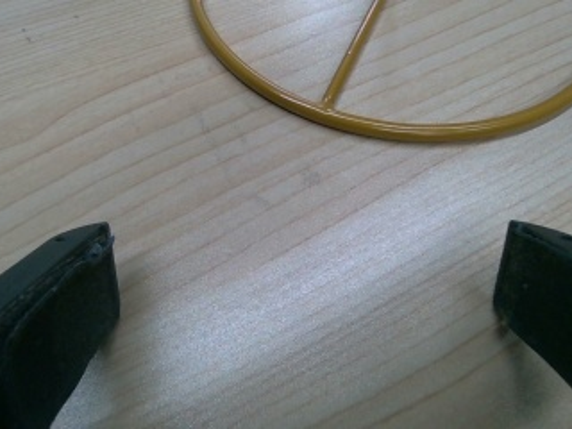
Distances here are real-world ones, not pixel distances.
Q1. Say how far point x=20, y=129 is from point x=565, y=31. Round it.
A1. 0.26 m

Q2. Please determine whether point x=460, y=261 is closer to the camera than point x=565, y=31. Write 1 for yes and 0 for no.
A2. 1

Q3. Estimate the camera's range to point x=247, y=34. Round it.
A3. 0.19 m

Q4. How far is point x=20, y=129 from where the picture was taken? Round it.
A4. 0.16 m

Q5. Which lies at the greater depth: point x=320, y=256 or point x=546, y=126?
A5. point x=546, y=126

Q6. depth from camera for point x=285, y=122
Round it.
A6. 0.17 m

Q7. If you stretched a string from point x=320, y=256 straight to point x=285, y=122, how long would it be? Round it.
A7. 0.06 m

